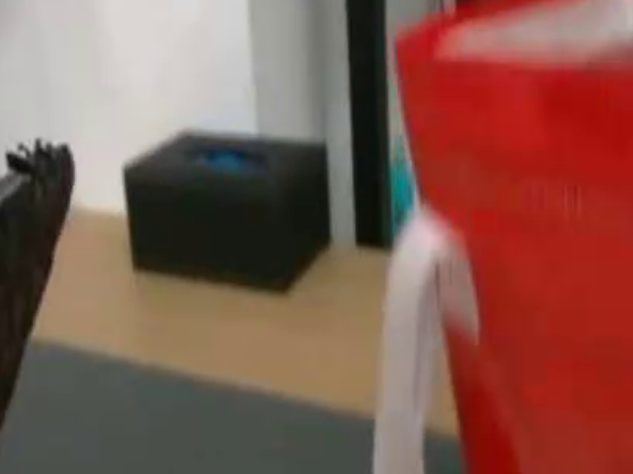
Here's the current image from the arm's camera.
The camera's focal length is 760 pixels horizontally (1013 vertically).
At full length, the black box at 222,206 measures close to 23 cm.
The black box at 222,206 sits 80 cm from the camera.
